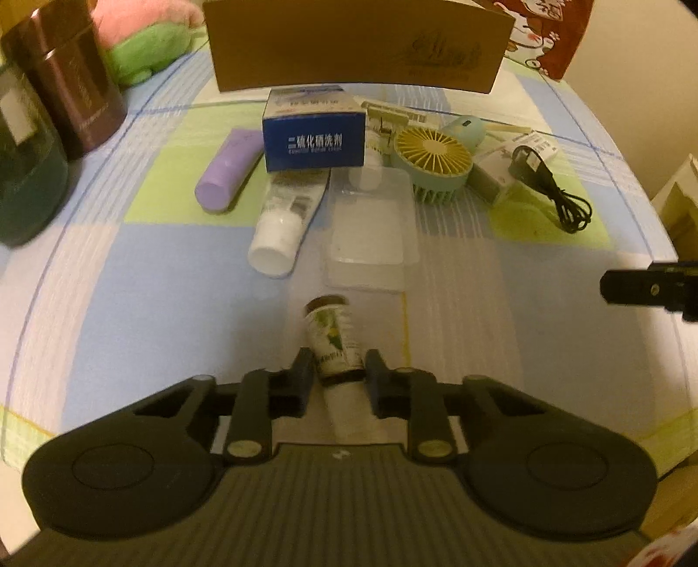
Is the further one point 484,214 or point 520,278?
point 484,214

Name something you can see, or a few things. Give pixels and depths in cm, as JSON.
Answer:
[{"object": "bench", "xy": [131, 284], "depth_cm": 19.3}, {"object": "small labelled bottle", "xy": [335, 338], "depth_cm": 14.9}]

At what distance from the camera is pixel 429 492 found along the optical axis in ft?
0.16

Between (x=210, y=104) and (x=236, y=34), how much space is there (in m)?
0.09

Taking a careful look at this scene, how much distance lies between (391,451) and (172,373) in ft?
0.50

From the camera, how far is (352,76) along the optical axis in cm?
32.2

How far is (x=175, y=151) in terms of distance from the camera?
0.27 meters

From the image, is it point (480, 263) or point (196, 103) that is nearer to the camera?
point (480, 263)

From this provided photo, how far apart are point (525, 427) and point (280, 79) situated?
0.38 meters

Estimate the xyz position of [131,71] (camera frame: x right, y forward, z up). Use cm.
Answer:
(-28.6, 30.8, 28.0)

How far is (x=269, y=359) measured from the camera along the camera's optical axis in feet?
0.58

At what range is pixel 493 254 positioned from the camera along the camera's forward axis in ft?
0.72

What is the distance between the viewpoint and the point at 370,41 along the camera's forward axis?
0.28 m

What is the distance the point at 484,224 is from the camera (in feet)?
0.77

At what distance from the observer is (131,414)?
64 mm

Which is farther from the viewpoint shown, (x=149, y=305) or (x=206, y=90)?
(x=206, y=90)

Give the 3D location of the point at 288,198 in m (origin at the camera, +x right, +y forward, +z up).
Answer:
(-0.035, 0.211, 0.052)

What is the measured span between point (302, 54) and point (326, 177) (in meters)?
0.18
